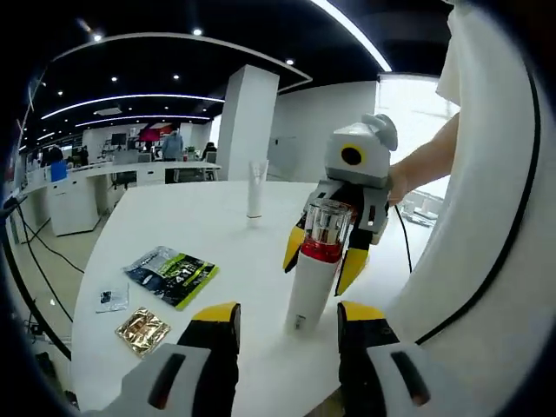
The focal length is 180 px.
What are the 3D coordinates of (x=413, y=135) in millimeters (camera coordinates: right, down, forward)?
(1729, -1144, 1842)

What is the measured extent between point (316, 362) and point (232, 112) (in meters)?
3.116

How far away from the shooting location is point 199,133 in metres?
5.144

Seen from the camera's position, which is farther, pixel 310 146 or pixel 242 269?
pixel 310 146

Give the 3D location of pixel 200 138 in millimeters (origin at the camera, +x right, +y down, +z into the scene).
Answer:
(-2832, -2679, 5172)

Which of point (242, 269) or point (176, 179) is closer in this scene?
point (242, 269)

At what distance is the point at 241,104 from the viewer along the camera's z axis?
2388 millimetres

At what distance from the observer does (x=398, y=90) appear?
1807mm

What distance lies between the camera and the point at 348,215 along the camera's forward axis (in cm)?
15.3

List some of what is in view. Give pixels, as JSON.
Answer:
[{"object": "thin black cable", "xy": [407, 248]}]

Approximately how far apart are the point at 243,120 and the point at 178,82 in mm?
2470

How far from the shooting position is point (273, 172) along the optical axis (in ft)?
12.259

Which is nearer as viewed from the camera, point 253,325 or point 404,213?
point 253,325

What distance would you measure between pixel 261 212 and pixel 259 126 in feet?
8.922

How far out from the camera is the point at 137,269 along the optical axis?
0.231m

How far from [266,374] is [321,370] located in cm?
6.0

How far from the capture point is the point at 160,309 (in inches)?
7.08

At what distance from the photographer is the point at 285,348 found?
0.172 m
